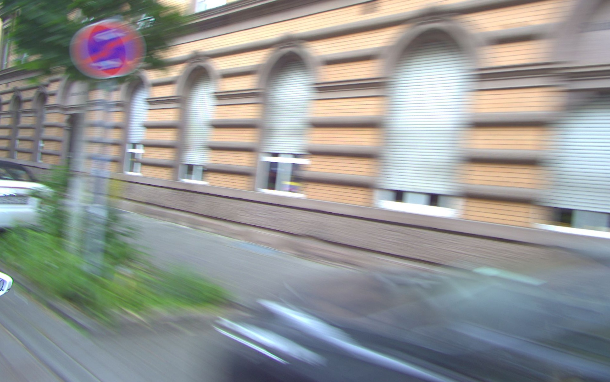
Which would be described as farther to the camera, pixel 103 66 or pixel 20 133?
pixel 20 133

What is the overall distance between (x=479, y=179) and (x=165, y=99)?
8913 mm

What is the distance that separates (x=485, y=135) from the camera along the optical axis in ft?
17.0

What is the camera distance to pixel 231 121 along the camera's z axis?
8.12 m

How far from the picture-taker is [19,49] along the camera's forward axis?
3759 millimetres

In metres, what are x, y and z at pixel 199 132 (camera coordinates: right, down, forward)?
(-3.17, -1.91, 9.35)

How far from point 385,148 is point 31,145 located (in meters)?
17.7

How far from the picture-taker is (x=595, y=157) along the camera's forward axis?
483 centimetres

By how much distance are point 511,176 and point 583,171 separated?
3.51 feet

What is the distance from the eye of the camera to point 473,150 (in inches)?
205

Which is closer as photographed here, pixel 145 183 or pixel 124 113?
pixel 145 183

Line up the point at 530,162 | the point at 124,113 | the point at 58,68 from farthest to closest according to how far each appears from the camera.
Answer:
1. the point at 124,113
2. the point at 530,162
3. the point at 58,68

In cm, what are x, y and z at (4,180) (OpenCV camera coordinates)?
(-497, -29, 516)

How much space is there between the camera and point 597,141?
15.9ft

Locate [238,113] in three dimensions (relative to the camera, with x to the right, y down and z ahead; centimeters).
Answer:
(-177, -213, 812)

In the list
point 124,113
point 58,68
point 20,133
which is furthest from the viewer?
point 20,133

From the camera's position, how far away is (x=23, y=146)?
51.6 ft

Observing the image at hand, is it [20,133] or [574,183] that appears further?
[20,133]

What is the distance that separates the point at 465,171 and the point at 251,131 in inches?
195

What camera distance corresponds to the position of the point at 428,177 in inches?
235

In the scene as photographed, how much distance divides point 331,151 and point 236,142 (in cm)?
275

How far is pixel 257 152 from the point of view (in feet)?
25.9

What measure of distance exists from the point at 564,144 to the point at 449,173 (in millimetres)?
1718
